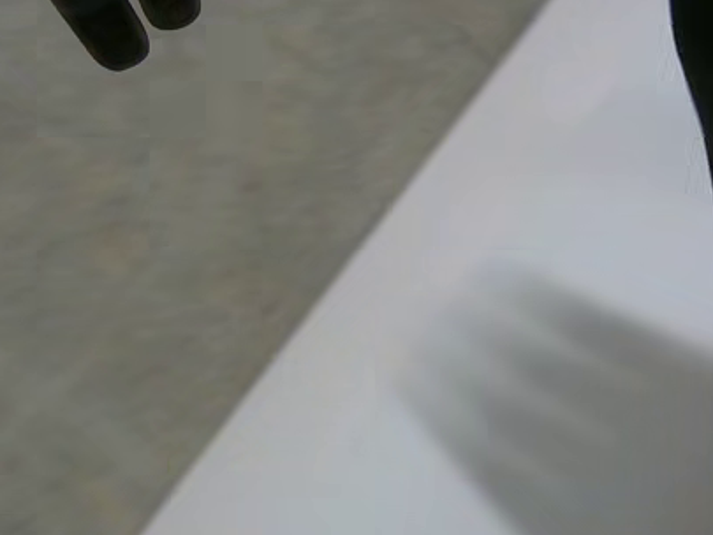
Please report the distance between the lens and the point at (x=402, y=229).
Approximately 53.5 cm.
farther from camera: the point at (x=53, y=185) or the point at (x=516, y=421)?
The point at (x=53, y=185).
What's the camera depth reading for the point at (x=611, y=238)?
Approximately 38.7 cm.
